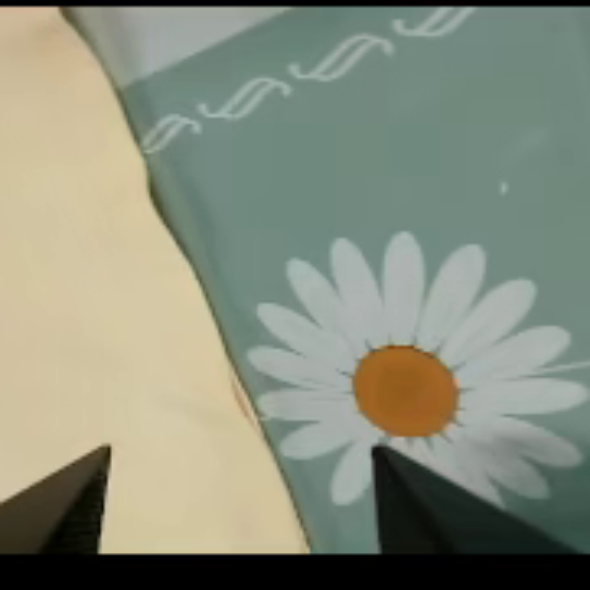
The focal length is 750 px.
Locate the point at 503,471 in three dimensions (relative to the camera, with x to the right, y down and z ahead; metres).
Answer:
(0.081, 0.068, 0.295)

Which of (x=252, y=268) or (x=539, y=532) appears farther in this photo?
(x=252, y=268)

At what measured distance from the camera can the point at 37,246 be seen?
0.310m

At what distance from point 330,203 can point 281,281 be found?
0.038 metres

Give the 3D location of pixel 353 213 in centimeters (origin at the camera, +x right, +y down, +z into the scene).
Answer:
(2.1, -2.9, 27.4)

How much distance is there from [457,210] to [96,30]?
145 millimetres

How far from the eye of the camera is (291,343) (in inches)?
11.91

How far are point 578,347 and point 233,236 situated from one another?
0.131 meters

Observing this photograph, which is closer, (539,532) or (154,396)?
(539,532)

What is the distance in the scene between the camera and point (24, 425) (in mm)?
349

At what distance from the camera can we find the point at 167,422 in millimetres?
325

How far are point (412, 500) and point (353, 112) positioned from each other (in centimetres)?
14.4

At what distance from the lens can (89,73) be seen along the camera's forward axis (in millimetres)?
277

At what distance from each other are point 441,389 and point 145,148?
0.481ft

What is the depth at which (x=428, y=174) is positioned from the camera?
0.862 feet

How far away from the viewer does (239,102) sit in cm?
26.9

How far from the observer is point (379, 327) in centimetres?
28.8

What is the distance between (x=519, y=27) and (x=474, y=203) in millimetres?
57

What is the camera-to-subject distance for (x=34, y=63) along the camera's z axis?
28.1 cm

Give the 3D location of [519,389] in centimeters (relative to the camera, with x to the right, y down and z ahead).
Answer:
(8.2, 3.5, 28.1)

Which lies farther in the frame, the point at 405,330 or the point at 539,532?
the point at 405,330
